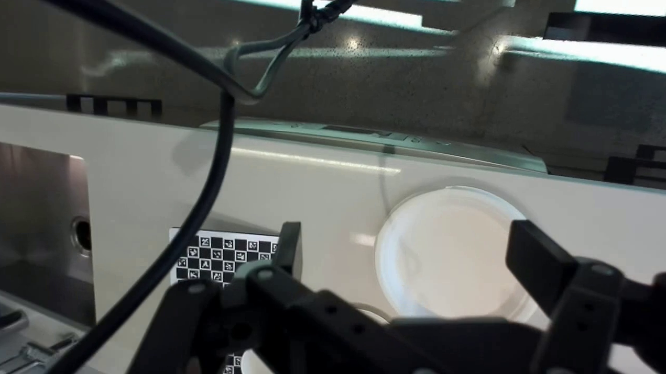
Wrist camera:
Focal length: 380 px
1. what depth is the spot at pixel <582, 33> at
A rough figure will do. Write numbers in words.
One thousand sixty-five millimetres.
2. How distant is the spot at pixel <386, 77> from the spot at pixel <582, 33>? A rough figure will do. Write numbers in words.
Six hundred eight millimetres.
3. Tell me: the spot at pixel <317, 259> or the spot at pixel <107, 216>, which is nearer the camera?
The spot at pixel <317, 259>.
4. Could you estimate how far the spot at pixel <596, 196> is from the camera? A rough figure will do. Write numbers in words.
Four hundred fifty-five millimetres.
